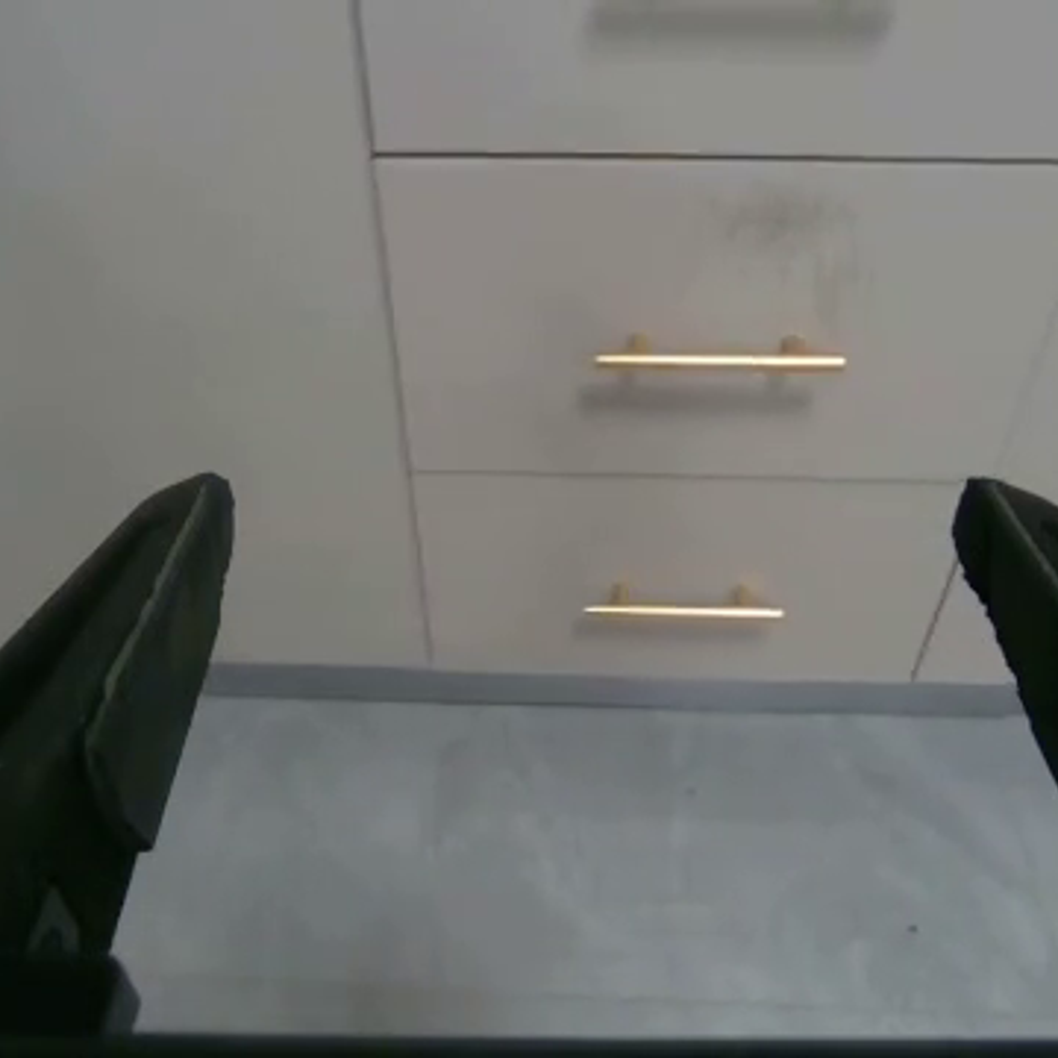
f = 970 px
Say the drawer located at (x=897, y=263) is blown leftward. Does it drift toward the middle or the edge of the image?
the middle
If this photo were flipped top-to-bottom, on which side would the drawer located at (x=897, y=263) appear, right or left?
right
